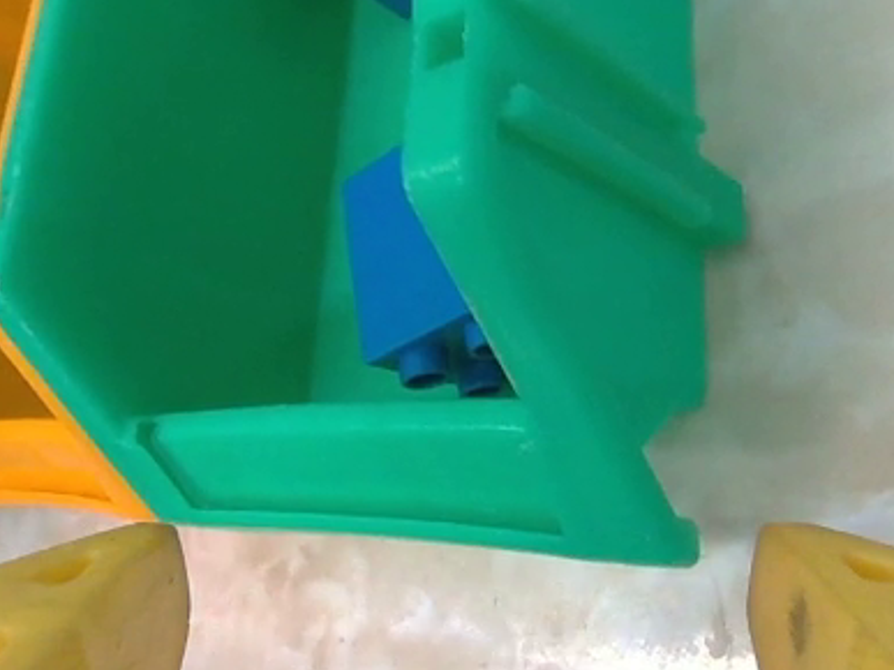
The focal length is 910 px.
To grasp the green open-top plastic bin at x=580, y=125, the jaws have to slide right.
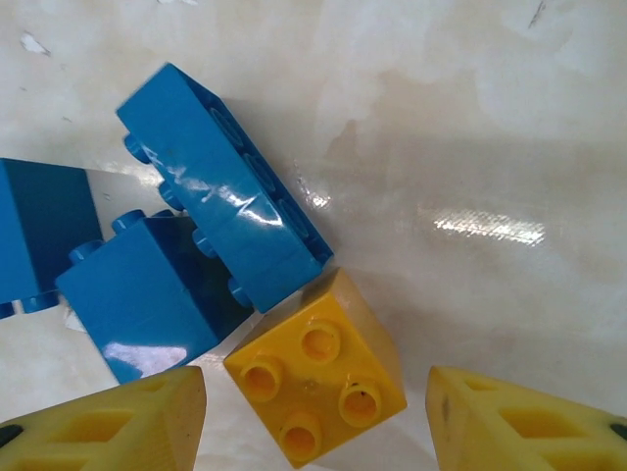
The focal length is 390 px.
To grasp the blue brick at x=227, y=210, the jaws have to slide left.
